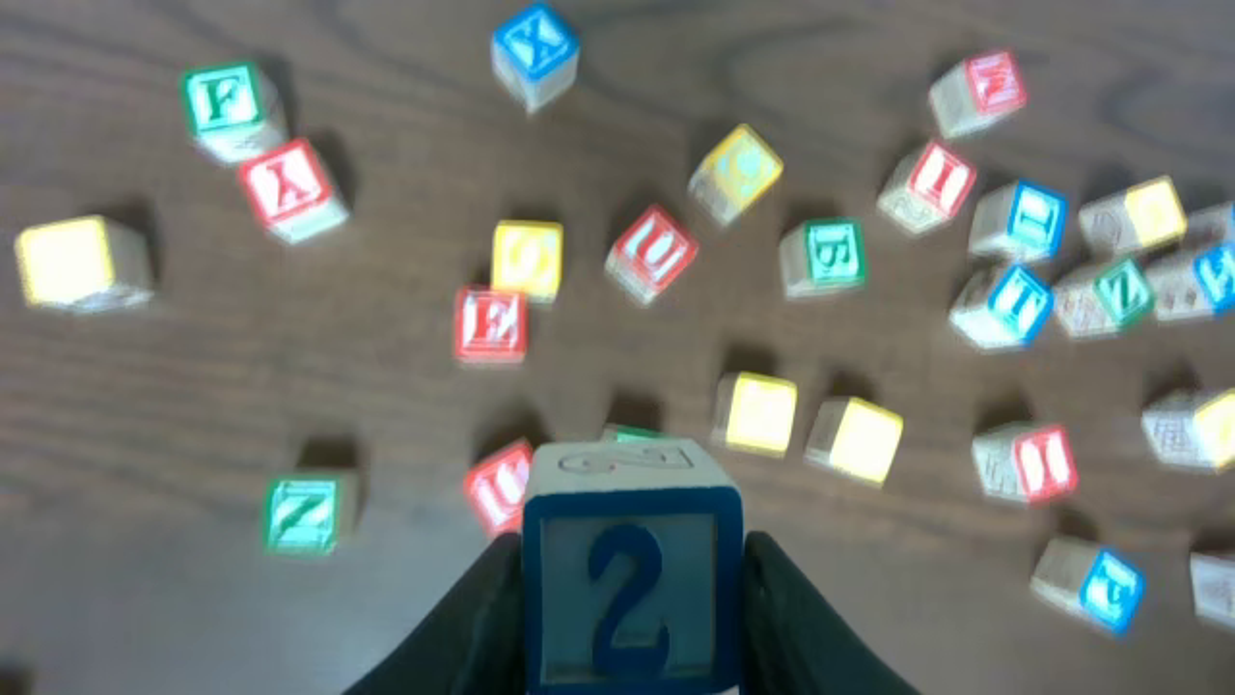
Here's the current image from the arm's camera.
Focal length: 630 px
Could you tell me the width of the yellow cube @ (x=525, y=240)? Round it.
about 3 centimeters
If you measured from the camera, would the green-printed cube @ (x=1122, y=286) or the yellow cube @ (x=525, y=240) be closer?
the yellow cube
